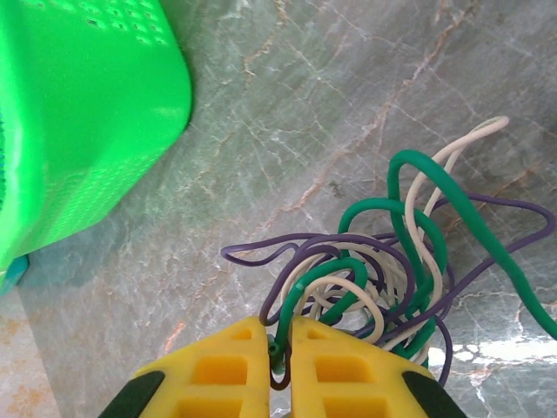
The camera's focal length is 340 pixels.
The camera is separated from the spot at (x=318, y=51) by 14 cm.
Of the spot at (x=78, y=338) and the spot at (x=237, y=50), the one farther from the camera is the spot at (x=78, y=338).
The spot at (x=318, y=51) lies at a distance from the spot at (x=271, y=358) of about 12 cm.
